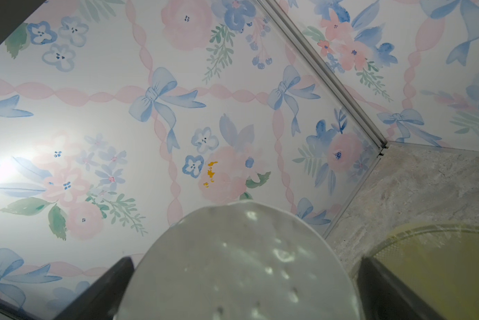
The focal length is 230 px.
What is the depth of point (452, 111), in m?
0.548
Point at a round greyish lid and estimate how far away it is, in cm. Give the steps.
Position in the image: (240, 278)
Opposite edges: (134, 273), (345, 273)
Size in the image = 345 - 134 = 211 px
True size ~ 7.1 cm
Depth = focal length * true size / size in the image = 230 * 7.1 / 211 = 7.7 cm
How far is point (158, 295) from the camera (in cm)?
7.4
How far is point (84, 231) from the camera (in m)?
0.578
